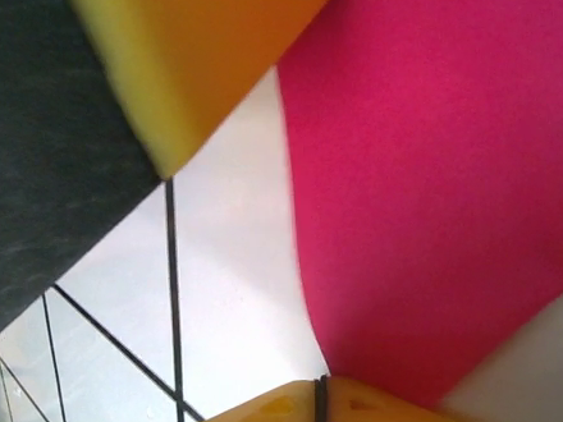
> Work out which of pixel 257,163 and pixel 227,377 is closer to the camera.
It looks like pixel 257,163 is nearer.
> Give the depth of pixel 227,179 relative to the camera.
4.1 inches.
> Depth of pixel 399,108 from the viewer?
Its depth is about 2.8 inches.
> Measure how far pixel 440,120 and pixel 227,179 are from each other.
It's about 2.0 inches.
